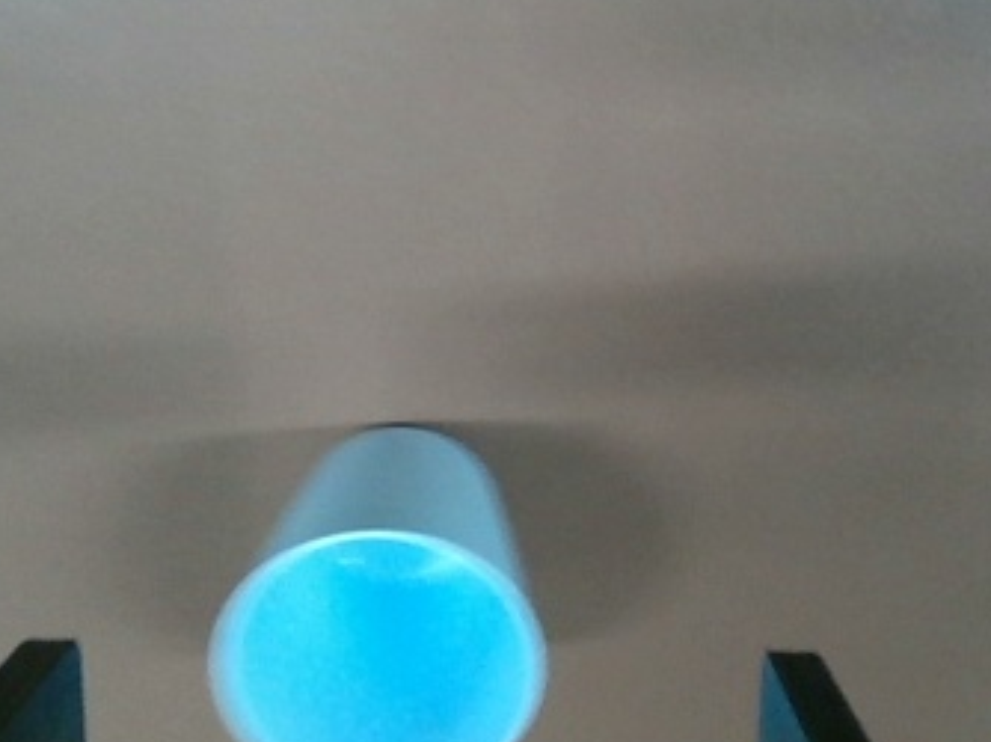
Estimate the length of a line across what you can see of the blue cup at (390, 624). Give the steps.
Real size ≈ 7.8 cm
Edges: (268, 544), (533, 719)
Size in the image = sqrt((533 - 268)^2 + (719 - 544)^2) = 318 px
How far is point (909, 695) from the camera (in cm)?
38.2
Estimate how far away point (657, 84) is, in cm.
32.1
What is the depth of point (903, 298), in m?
0.341
